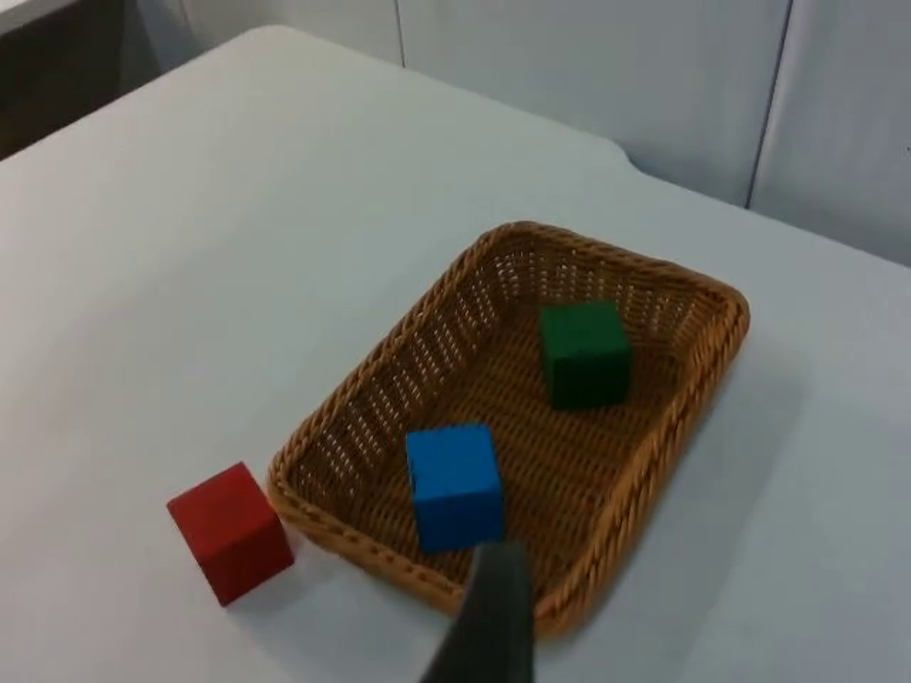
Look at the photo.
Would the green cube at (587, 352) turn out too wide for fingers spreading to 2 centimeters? yes
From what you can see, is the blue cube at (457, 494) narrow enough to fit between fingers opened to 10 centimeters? yes
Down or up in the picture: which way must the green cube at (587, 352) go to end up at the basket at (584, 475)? down
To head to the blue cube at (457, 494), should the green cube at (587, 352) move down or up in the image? down
